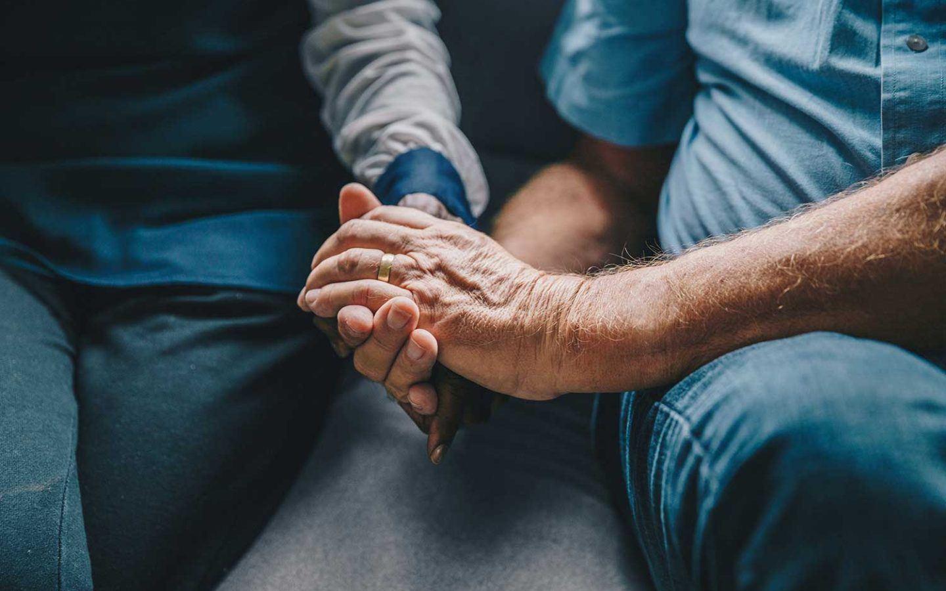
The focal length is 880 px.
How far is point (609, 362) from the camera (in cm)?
45.1
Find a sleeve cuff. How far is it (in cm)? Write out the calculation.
Location: (425, 182)
Opposite edges: (385, 169), (468, 201)
Size in pixels = sqrt((468 - 385)^2 + (201 - 169)^2) = 89 px
True size: about 5.8 cm
Distance from the camera = focal length * true size / size in pixels = 880 * 5.8 / 89 = 57.3 cm
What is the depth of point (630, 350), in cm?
44.5
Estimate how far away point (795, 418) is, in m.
0.362
